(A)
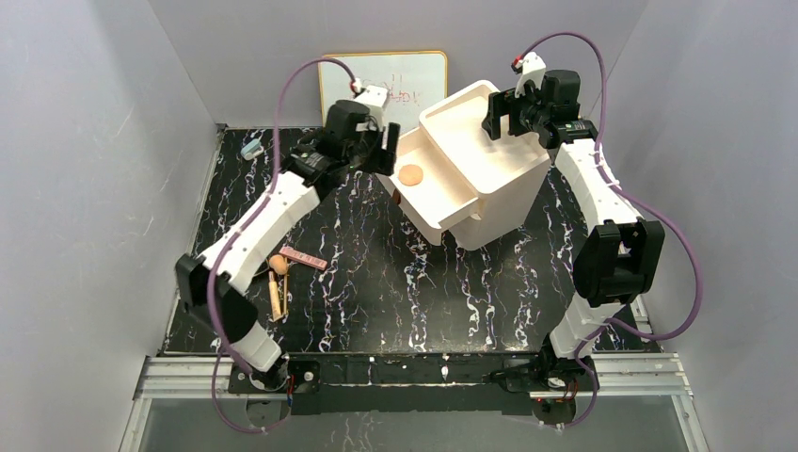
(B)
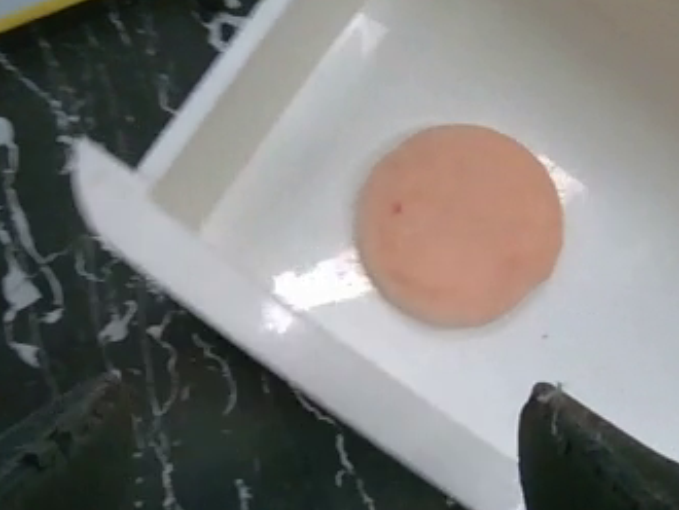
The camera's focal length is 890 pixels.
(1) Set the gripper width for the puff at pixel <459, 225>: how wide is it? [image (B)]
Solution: ~0.061 metres
